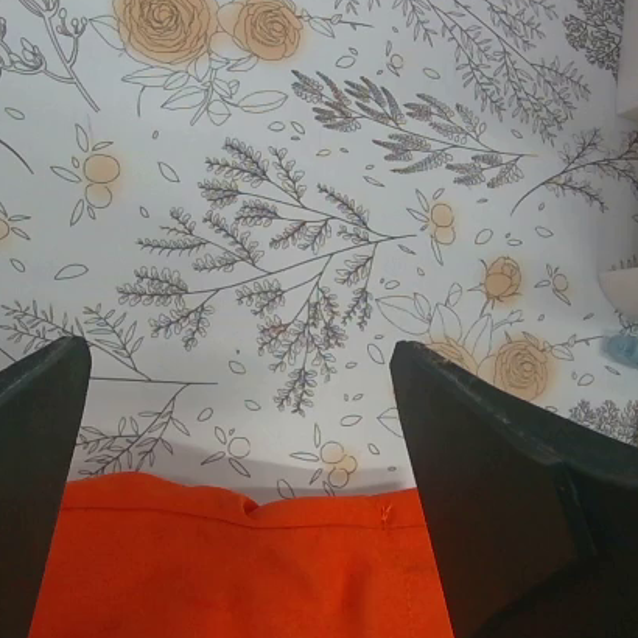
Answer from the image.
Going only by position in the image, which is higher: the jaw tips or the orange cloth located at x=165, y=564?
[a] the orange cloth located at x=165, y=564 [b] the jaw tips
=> [b]
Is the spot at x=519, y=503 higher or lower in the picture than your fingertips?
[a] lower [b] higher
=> [a]
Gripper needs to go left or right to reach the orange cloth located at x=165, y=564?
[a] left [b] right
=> [a]
